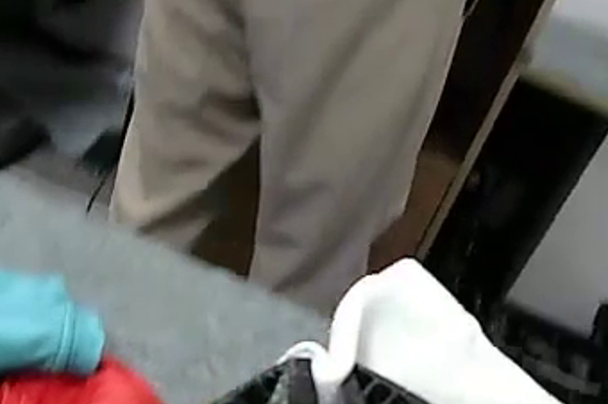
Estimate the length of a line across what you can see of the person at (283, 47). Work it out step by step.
Actual span ≈ 31.5 cm
Endpoints: (140, 31), (447, 67)
Apparent span = sqrt((447 - 140)^2 + (67 - 31)^2) = 309 px
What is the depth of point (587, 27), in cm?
148.4
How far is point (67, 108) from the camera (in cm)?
181.8
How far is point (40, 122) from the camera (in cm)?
173.9
